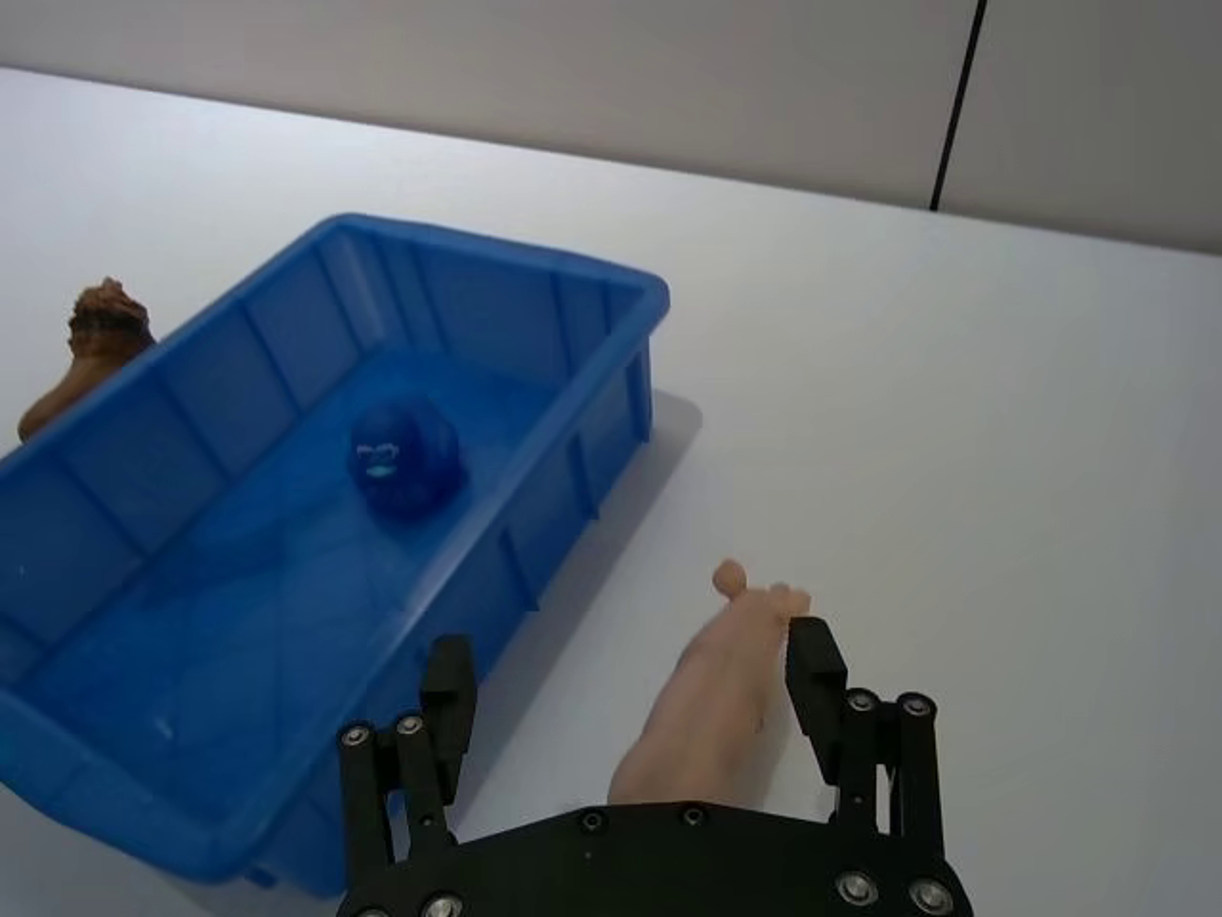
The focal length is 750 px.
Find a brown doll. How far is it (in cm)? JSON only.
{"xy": [694, 749], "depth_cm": 19.0}
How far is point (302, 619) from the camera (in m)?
0.287
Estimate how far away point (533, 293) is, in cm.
32.3
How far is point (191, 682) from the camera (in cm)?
27.2
